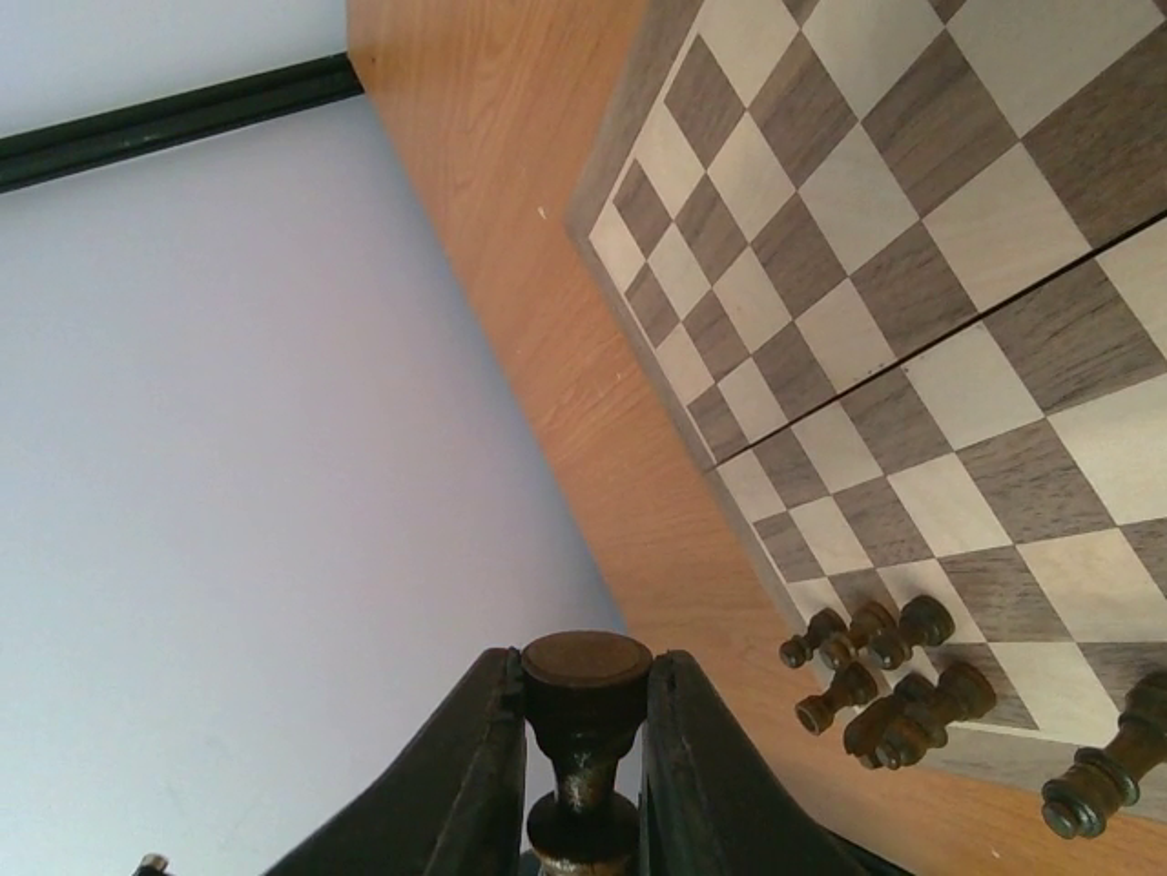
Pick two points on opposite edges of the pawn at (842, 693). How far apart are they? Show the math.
Physical span: about 3.3 cm
Edges: (800, 722), (870, 675)
Span in pixels = sqrt((870 - 800)^2 + (722 - 675)^2) = 84 px
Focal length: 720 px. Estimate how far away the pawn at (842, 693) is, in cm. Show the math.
Distance = focal length * physical span / span in pixels = 720 * 3.3 / 84 = 28.3 cm
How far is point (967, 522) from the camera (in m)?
0.206
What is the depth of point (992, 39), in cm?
14.5
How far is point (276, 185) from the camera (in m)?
0.667
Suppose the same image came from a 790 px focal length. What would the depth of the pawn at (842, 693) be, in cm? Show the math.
Distance = focal length * physical span / span in pixels = 790 * 3.3 / 84 = 31.0 cm
